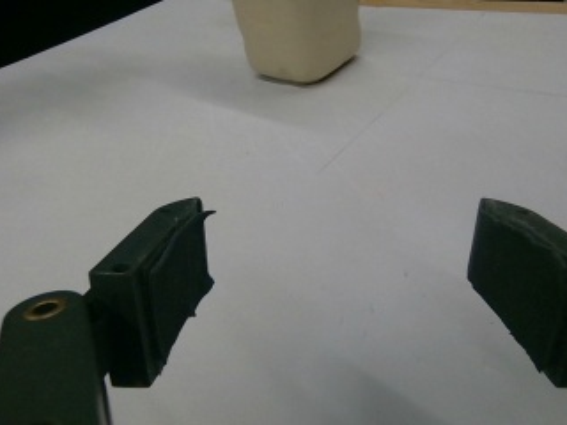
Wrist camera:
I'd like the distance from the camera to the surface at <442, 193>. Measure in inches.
It's 7.4 inches away.
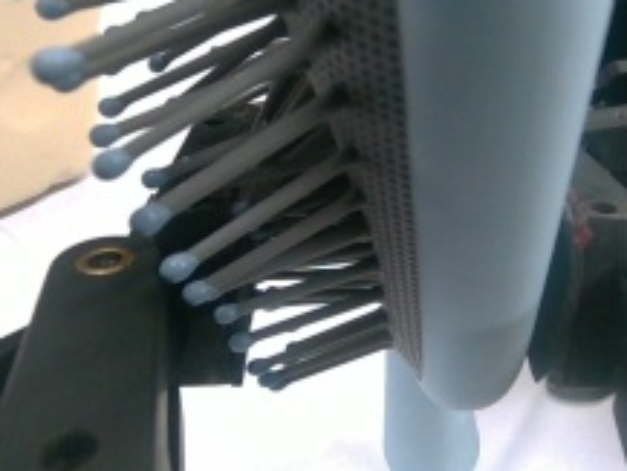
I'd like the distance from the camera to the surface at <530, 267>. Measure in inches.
It's 2.7 inches away.
